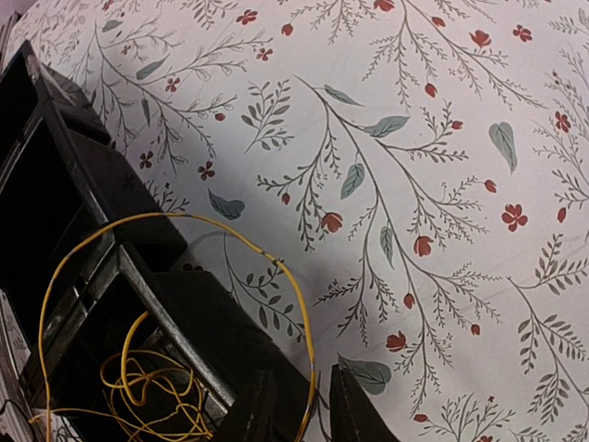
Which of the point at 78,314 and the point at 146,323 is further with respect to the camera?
the point at 146,323

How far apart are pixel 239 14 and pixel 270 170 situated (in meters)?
0.140

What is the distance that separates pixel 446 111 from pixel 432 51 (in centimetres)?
4.6

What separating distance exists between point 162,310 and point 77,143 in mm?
109

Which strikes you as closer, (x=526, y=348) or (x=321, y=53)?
(x=526, y=348)

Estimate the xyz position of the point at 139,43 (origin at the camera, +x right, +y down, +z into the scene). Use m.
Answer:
(-0.143, -0.163, 0.236)

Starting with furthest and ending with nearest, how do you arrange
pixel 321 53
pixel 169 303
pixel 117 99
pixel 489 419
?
pixel 117 99
pixel 321 53
pixel 489 419
pixel 169 303

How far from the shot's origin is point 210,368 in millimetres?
100

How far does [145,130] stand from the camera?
218mm

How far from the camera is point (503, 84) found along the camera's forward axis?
0.164 metres

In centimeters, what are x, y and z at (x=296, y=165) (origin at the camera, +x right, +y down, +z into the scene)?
(0.1, -3.3, 18.7)

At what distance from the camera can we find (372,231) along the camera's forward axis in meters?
0.173

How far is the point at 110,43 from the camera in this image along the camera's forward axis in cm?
24.8

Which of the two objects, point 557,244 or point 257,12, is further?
point 257,12

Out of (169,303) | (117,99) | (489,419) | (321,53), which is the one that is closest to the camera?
(169,303)

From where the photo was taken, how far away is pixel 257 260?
18.5 cm

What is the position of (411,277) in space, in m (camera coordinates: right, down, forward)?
(0.064, 0.031, 0.165)

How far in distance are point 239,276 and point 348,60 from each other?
0.155 metres

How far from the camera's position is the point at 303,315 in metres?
0.161

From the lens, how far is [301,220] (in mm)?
183

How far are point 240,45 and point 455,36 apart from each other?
156 millimetres

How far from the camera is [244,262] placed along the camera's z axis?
7.36 inches

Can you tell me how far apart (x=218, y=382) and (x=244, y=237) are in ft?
0.332
